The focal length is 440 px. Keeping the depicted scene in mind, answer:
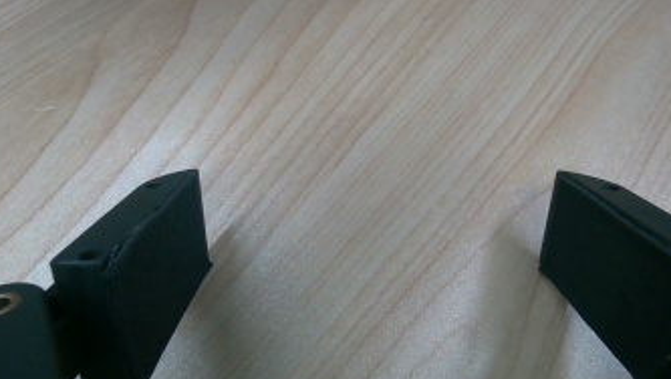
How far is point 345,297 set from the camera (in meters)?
0.100

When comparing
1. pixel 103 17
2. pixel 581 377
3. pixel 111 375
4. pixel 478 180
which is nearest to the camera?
pixel 111 375

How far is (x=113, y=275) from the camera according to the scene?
0.061 m

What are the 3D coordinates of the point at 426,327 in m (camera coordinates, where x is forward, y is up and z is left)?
(0.097, -0.031, -0.020)

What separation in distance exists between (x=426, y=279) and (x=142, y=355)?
2.43 inches

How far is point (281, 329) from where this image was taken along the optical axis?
0.097 metres

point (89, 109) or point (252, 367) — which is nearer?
point (252, 367)

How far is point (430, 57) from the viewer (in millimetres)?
131

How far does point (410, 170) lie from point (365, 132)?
0.054 ft

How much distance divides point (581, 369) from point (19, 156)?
0.148 m

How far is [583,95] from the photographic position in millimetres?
125

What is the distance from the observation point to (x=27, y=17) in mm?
140

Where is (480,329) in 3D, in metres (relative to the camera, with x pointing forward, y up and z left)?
(0.097, -0.031, -0.032)

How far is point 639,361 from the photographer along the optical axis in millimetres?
67

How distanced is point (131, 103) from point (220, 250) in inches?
2.08

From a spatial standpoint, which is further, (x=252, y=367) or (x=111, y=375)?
(x=252, y=367)

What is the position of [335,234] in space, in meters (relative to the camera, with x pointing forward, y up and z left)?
(0.107, -0.011, 0.000)

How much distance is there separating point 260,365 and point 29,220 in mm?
69

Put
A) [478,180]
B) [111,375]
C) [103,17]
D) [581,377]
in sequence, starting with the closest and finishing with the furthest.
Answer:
[111,375], [581,377], [478,180], [103,17]

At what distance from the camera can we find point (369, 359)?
0.094 meters

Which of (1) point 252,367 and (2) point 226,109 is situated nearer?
(1) point 252,367

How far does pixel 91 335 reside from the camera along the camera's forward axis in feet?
0.208

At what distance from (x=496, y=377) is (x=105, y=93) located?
12.6cm
